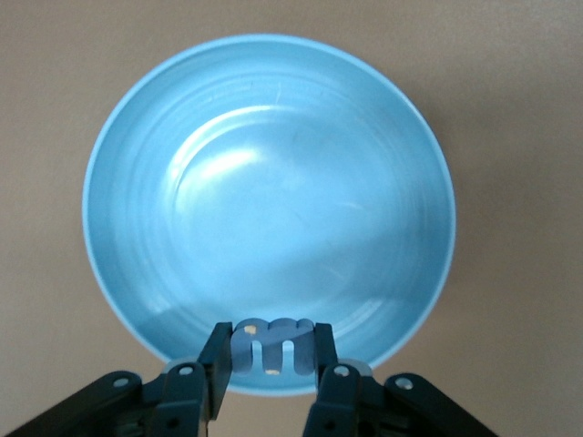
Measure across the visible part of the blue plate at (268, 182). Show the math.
Actual span ≈ 19.3 cm
Edge pixels: (84, 193), (454, 203)
Span in the image = √((454 - 84)² + (203 - 193)²) = 370 px
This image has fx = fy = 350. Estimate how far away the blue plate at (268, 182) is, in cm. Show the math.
Depth = focal length × actual span / span in the image = 350 × 19.3 / 370 = 18.3 cm
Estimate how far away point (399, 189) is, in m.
0.196
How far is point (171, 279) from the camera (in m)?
0.217
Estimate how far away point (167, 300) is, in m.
0.219
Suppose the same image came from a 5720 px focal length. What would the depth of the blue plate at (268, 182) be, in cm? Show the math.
Depth = focal length × actual span / span in the image = 5720 × 19.3 / 370 = 298.4 cm
